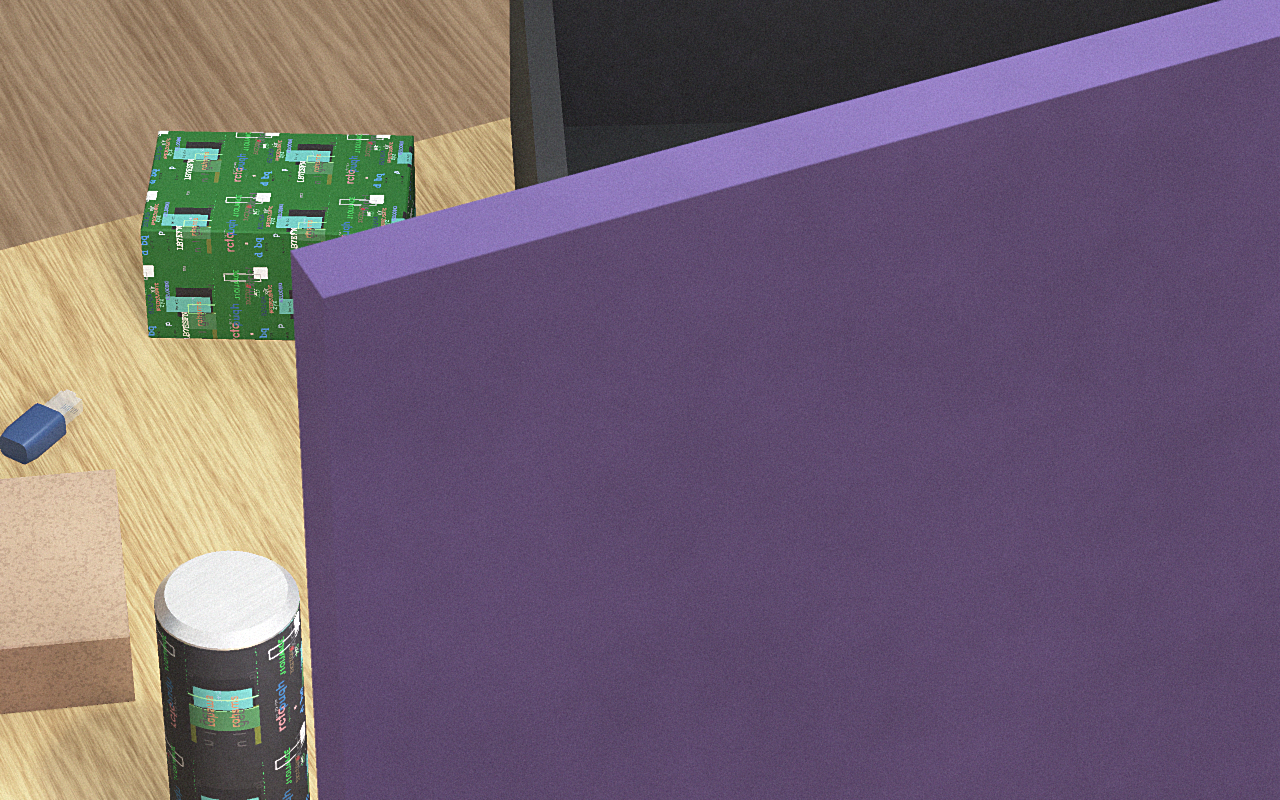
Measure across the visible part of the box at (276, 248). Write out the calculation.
Actual size ≈ 9.6 cm
Endpoints: (275, 339), (279, 133)
Apparent size = √((279 - 275)² + (339 - 133)²) = 206 px
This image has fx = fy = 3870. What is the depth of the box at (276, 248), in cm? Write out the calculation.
Depth = focal length · actual size / apparent size = 3870 · 9.6 / 206 = 180.3 cm
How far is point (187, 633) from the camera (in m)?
1.399
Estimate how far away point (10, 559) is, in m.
1.573
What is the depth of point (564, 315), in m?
0.919
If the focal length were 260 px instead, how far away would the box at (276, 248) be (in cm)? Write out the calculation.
Depth = focal length · actual size / apparent size = 260 · 9.6 / 206 = 12.1 cm
